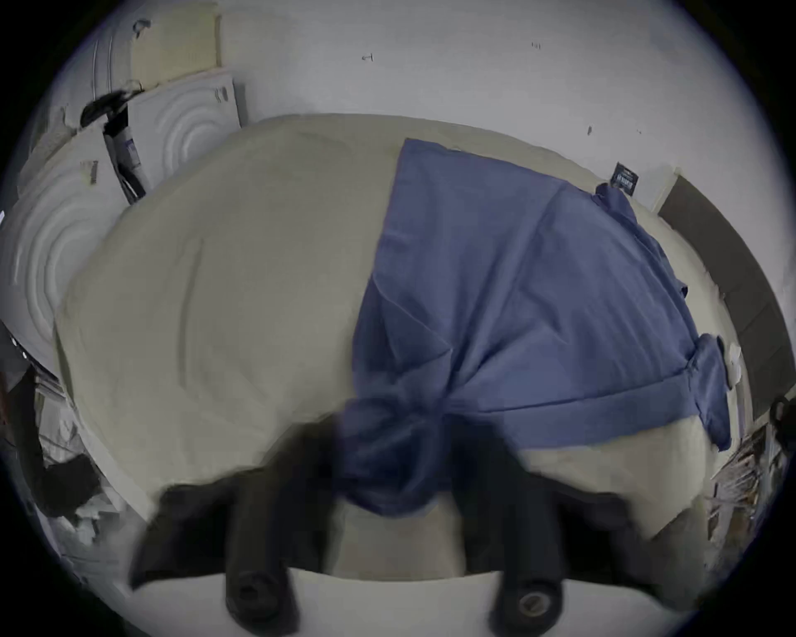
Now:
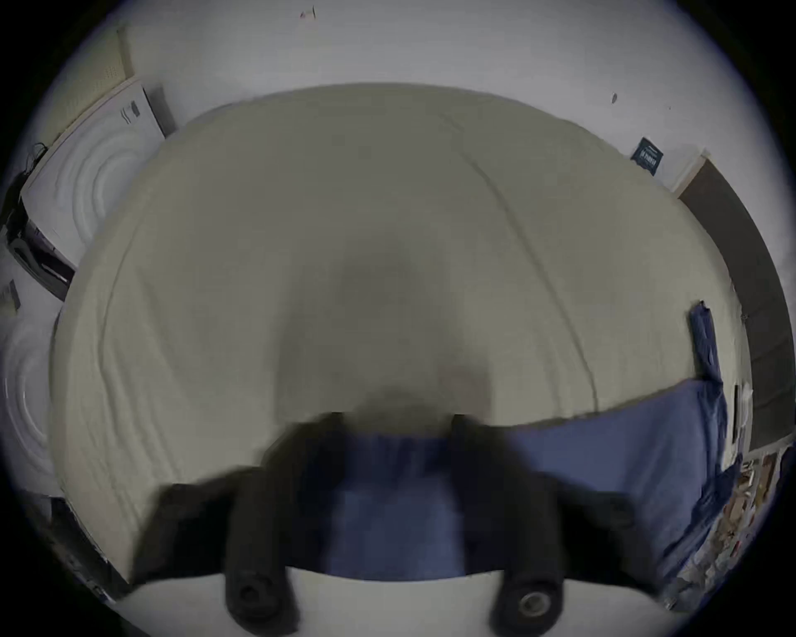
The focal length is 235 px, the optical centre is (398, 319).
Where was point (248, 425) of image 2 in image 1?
[351, 183]
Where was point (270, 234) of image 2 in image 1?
[364, 153]
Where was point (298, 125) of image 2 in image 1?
[366, 129]
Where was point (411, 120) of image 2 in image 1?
[432, 135]
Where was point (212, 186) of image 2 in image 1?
[319, 140]
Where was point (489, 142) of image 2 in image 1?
[476, 147]
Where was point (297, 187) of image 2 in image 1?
[375, 145]
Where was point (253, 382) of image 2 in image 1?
[357, 176]
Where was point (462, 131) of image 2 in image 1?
[461, 142]
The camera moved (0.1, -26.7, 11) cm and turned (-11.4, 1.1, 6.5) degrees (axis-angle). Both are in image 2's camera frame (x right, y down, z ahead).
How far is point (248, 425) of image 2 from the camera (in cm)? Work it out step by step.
Match in image 1: (351, 183)
Lens distortion: too large to triangulate
Depth by eye ≈ 10.7 cm
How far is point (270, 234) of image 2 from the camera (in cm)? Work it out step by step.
Match in image 1: (364, 153)
Lens distortion: too large to triangulate
Depth by eye ≈ 15.9 cm
